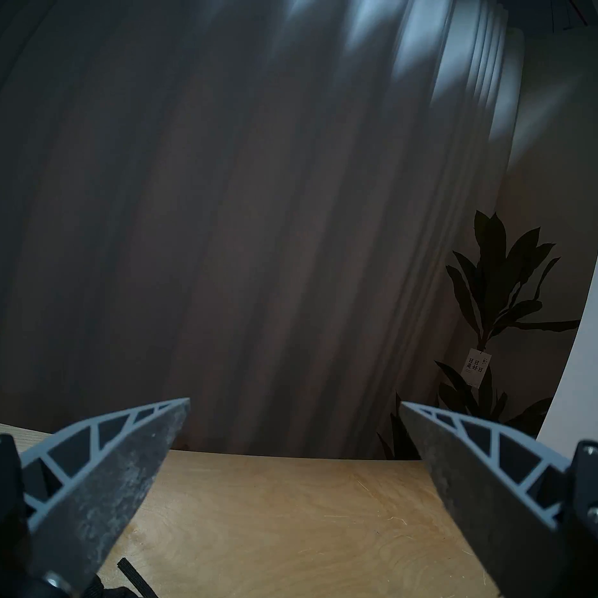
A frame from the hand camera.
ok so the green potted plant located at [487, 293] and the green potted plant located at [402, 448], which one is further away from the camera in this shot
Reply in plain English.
The more distant is the green potted plant located at [402, 448].
